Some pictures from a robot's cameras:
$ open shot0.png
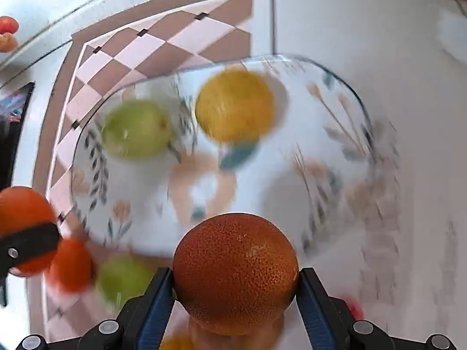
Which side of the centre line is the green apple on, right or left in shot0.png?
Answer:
Left.
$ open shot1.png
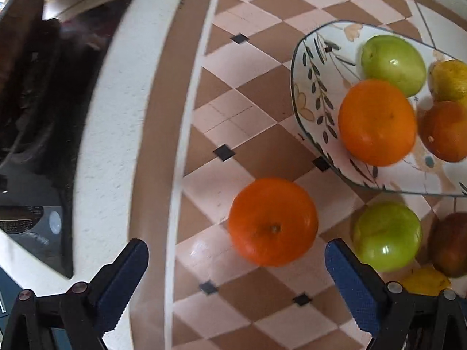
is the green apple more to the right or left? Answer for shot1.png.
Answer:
Right.
